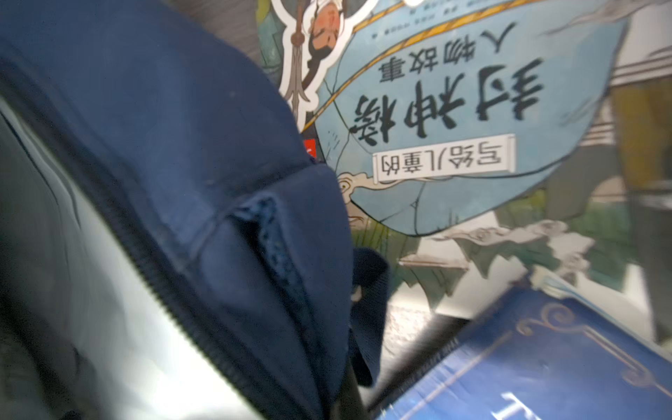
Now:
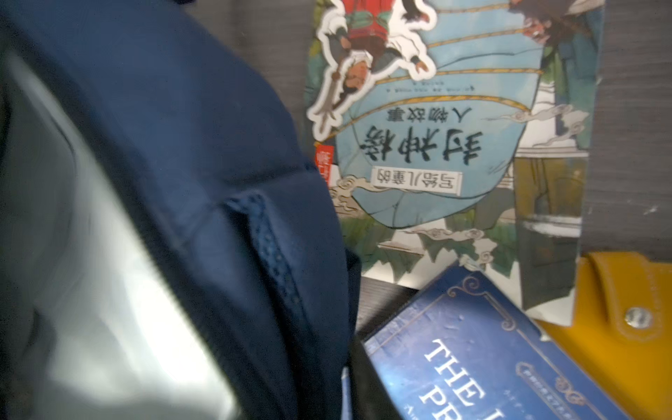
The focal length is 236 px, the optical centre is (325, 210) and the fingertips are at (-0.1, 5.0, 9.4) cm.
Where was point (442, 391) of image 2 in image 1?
out of view
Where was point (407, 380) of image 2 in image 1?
out of view
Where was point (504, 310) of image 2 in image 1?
[625, 353]
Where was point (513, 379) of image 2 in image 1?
out of view
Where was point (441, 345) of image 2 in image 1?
[517, 402]
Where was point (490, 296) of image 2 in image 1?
[595, 333]
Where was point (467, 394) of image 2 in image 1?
out of view
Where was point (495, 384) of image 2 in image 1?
out of view
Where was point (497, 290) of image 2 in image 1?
[604, 320]
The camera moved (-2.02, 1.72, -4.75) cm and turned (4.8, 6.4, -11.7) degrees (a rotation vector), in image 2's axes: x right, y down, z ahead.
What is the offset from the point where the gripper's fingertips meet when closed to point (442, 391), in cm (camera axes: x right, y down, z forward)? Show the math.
In image 1: out of view, so can't triangulate
Estimated depth: about 13.5 cm
Right of the camera: about 6.7 cm
Down from the camera: about 9.7 cm
Offset = (right, down, depth) - fingertips = (6.7, 9.7, 13.5) - (-0.1, 5.0, 9.4) = (6.8, 4.7, 4.1) cm
Between the fingers? no
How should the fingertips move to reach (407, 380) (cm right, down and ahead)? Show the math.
In image 1: out of view, so can't triangulate
Estimated depth: about 14.1 cm
Right of the camera: about 4.9 cm
Down from the camera: about 9.6 cm
Offset = (right, down, depth) - fingertips = (4.9, 9.6, 14.1) - (-0.1, 5.0, 9.4) = (5.0, 4.6, 4.7) cm
Between the fingers? no
